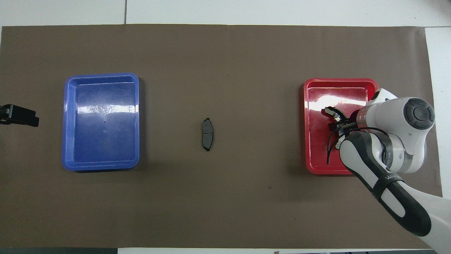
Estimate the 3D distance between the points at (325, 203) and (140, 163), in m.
0.653
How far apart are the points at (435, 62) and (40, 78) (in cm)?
144.6
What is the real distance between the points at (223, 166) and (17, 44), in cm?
89.7
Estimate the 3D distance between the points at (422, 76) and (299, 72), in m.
0.448
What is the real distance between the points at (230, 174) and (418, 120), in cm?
54.2
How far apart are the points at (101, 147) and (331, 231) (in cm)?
84.1
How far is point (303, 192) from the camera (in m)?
0.837
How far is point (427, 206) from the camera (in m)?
0.409
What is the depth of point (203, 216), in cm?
82.0
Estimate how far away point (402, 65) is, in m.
0.882
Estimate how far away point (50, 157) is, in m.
0.848
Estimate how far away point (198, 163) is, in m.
0.845
